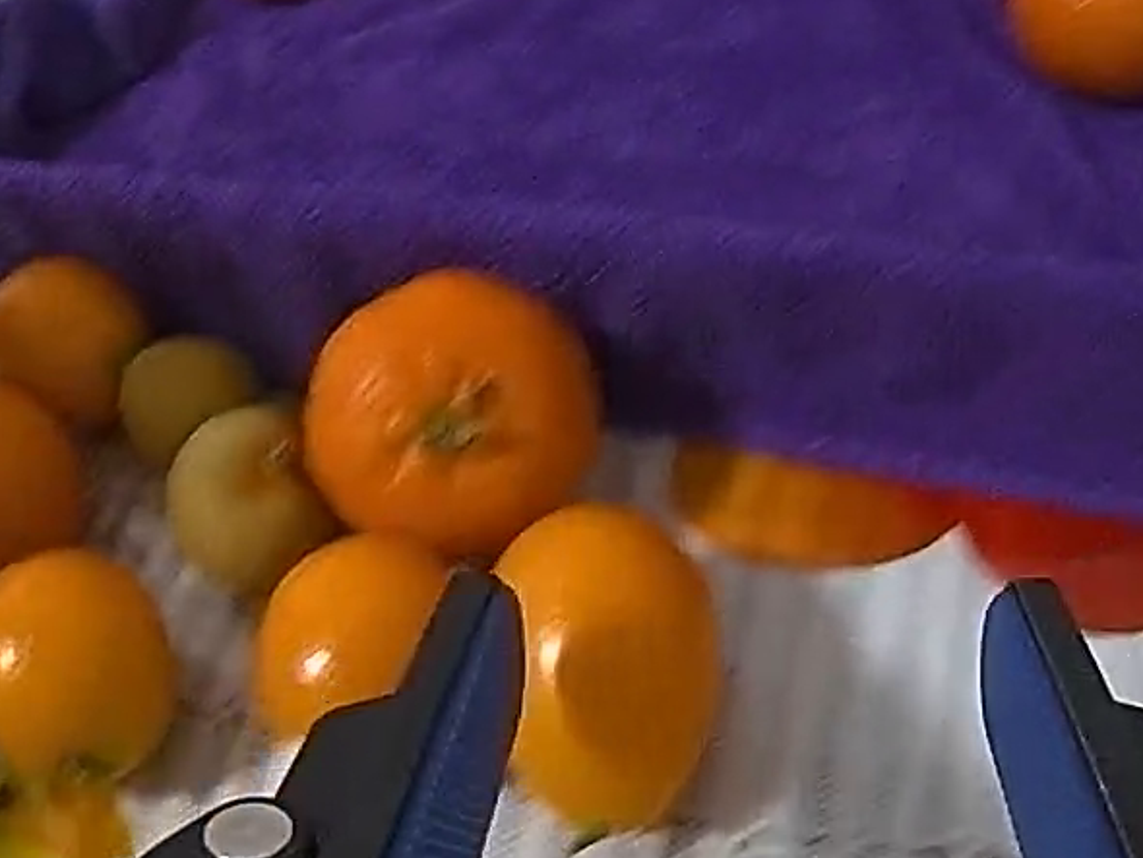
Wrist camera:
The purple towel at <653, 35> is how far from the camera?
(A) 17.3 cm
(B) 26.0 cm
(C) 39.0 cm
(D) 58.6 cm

(B)

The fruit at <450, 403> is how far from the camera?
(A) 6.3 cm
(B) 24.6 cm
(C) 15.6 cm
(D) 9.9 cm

(C)

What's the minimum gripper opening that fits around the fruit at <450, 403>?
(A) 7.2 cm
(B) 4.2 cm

(B)

